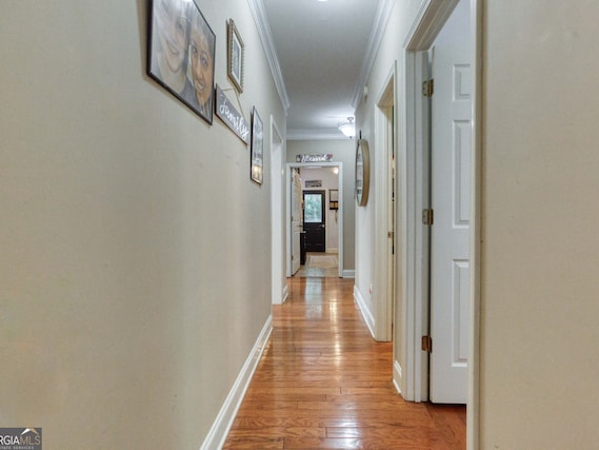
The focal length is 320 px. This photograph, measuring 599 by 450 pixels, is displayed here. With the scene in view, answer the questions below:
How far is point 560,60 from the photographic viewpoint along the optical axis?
2.19 feet

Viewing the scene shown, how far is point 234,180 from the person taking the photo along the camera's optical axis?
1.82 meters

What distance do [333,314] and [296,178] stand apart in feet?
9.90

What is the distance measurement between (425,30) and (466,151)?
653 millimetres

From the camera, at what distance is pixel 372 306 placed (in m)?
2.99

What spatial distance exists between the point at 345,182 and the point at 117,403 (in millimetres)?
5369

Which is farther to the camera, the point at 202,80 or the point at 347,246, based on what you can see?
the point at 347,246

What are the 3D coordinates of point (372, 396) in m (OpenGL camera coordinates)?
(0.43, -1.02, -1.87)

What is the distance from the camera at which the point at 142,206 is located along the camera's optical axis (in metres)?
0.89

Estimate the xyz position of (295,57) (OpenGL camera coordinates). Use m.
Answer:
(-0.04, 1.62, -3.08)

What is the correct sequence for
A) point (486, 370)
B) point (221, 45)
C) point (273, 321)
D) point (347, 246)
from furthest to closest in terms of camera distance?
point (347, 246) → point (273, 321) → point (221, 45) → point (486, 370)

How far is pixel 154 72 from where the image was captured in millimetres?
903

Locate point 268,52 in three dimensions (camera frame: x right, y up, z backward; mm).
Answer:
(-266, 1527, -2827)

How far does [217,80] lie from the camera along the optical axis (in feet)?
4.93

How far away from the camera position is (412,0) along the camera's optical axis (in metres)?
1.69

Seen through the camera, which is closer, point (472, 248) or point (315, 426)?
point (472, 248)

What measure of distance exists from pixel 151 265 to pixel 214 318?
61 cm

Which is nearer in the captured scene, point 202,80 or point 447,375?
point 202,80

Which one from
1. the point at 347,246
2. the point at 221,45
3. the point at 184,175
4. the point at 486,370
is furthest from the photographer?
the point at 347,246

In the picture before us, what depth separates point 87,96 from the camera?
0.67 metres

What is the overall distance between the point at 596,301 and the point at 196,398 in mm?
1271

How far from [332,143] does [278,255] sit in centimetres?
280

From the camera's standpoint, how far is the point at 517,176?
0.81 meters
